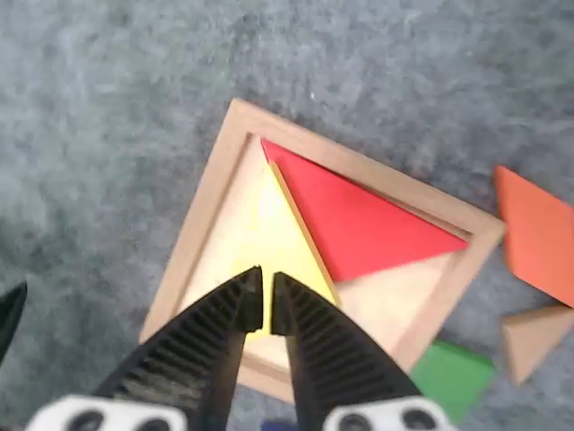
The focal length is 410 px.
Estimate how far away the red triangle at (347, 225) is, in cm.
18.1
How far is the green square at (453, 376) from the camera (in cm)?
20.5
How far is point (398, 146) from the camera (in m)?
0.169
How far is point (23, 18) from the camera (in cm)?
16.5
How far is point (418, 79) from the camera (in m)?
0.161
